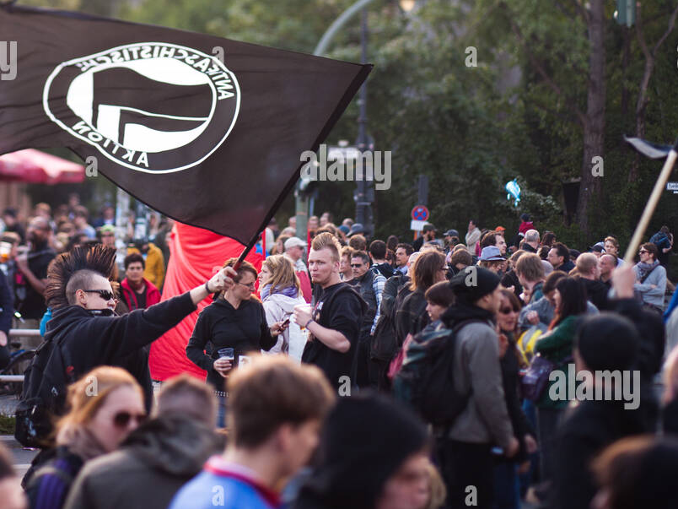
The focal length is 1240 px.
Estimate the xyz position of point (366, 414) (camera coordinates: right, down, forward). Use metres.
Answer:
(0.07, 0.40, 3.18)

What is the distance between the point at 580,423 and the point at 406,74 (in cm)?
2308

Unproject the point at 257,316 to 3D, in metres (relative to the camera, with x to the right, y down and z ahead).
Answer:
(-0.57, 0.44, 8.72)

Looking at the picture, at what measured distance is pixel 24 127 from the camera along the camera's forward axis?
25.4ft

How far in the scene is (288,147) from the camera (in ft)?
25.4

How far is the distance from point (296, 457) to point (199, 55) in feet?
15.9

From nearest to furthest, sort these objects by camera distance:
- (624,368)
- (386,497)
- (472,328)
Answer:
(386,497) → (624,368) → (472,328)

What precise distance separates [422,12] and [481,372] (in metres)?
26.2

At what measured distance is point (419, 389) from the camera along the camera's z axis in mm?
6624

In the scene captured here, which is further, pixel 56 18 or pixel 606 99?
pixel 606 99

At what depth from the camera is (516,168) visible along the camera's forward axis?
1065 centimetres

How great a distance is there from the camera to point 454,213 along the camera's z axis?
1103 cm

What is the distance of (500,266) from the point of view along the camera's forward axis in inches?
416

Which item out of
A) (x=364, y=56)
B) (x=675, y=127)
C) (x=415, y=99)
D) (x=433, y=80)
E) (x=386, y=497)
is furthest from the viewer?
(x=364, y=56)

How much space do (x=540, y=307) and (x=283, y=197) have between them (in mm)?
2333

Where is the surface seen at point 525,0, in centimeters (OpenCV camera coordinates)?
(271, -368, 1790)

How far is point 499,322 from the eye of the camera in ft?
25.9

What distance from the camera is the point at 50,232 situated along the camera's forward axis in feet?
62.6

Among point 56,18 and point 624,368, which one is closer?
point 624,368

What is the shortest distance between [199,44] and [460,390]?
9.36ft

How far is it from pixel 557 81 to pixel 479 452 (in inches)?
251

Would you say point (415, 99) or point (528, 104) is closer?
point (528, 104)

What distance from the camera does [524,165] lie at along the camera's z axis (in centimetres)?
1059
